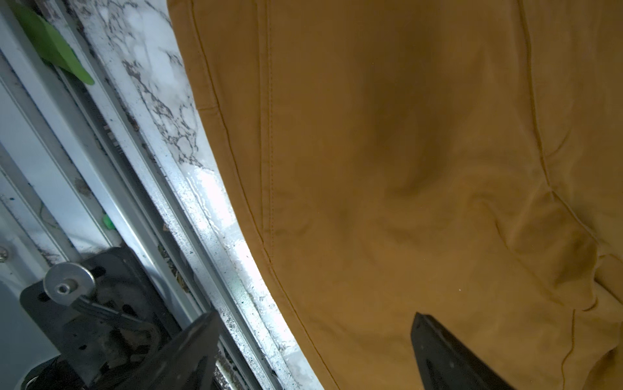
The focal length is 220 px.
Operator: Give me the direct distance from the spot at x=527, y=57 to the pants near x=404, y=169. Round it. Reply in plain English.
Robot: The spot at x=527, y=57 and the pants near x=404, y=169 are 10 centimeters apart.
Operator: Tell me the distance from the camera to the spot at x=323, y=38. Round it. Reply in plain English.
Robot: The z-distance from the camera to the spot at x=323, y=38 is 13 centimeters.
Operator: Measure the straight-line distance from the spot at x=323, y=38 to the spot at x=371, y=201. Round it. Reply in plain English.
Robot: The direct distance between the spot at x=323, y=38 and the spot at x=371, y=201 works out to 10 centimeters.
